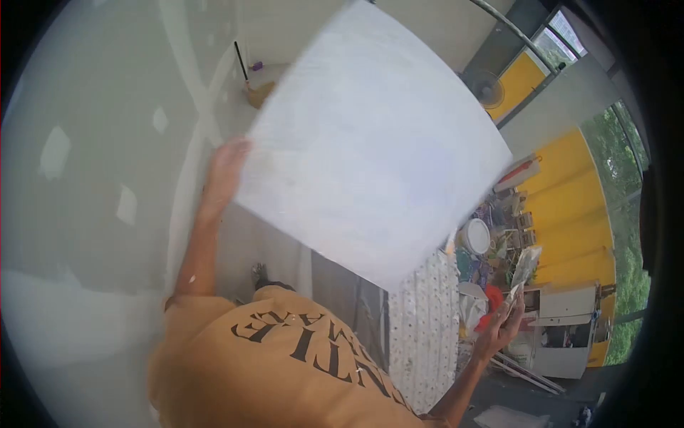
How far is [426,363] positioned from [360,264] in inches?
25.82

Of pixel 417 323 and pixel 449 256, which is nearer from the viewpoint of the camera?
pixel 417 323

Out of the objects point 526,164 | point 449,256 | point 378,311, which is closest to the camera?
point 378,311

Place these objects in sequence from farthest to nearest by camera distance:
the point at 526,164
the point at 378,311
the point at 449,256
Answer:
1. the point at 526,164
2. the point at 449,256
3. the point at 378,311

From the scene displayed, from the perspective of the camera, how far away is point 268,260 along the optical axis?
1553mm

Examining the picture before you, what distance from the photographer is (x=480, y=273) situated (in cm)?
148.0

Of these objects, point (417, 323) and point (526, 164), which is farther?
point (526, 164)

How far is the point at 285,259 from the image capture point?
4.967 feet

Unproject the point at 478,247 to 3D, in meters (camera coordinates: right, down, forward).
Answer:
(1.210, 0.207, 1.371)

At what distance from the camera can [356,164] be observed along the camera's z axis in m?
0.342

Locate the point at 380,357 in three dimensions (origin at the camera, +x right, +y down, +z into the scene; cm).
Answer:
(22.2, 51.4, 69.4)

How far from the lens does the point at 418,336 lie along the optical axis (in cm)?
73.6

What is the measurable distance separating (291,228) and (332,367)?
0.816 ft

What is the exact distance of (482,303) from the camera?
124.6 cm

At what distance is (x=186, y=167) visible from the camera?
921 mm

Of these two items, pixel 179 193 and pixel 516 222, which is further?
pixel 516 222

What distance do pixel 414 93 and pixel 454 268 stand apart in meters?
0.823

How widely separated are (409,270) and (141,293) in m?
1.094

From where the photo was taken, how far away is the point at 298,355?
245 millimetres

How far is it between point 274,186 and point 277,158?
4.8cm

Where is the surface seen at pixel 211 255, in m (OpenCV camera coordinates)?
(-0.208, 0.064, 0.370)

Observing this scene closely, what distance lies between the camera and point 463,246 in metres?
1.366

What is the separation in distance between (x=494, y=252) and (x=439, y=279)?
4.254 feet
